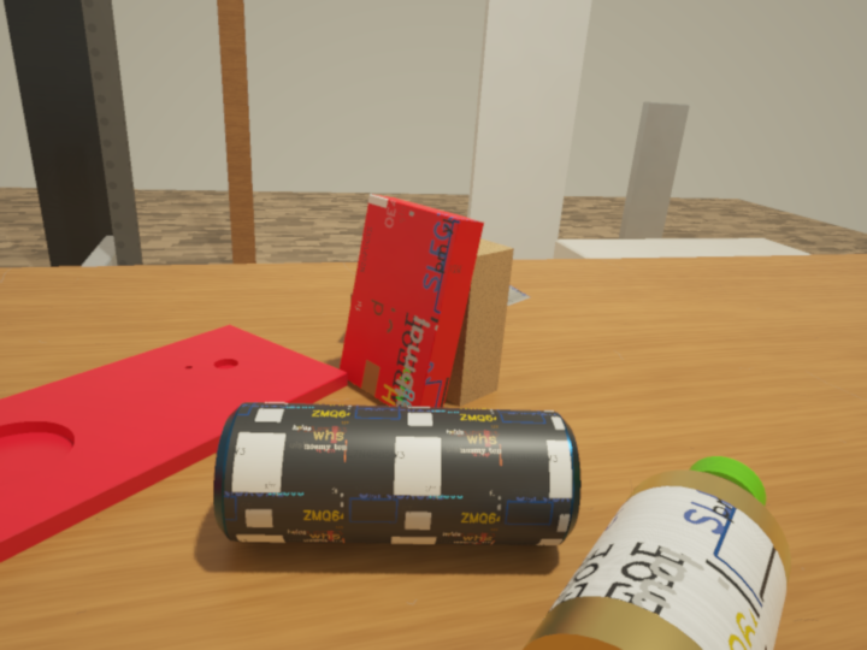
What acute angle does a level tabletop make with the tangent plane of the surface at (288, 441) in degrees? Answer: 31
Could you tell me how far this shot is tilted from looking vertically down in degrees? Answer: 68
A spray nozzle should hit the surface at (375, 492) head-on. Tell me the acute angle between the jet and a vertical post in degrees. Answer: 69
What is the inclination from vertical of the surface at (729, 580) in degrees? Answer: 63
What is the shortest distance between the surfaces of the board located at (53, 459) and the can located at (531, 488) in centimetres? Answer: 4
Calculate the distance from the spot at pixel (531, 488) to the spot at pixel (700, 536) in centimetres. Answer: 6
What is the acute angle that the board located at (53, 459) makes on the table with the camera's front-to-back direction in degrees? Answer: 34
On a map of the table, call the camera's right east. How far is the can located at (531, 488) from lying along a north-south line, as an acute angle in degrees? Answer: 85
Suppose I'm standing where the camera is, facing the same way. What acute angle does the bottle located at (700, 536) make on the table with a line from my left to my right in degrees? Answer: 54
